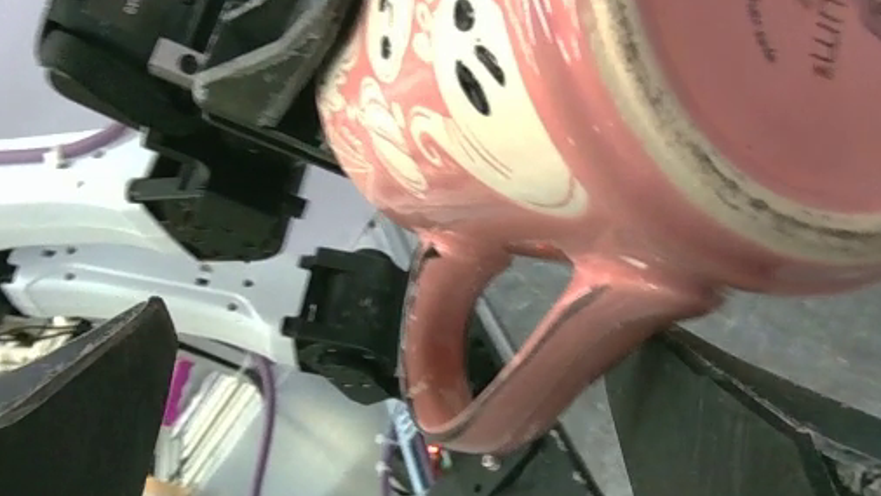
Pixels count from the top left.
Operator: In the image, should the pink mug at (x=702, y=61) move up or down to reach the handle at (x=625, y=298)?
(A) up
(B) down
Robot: (B)
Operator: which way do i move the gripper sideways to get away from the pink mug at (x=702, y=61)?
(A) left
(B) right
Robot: (A)
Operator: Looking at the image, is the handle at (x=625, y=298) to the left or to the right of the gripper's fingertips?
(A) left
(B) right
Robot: (B)
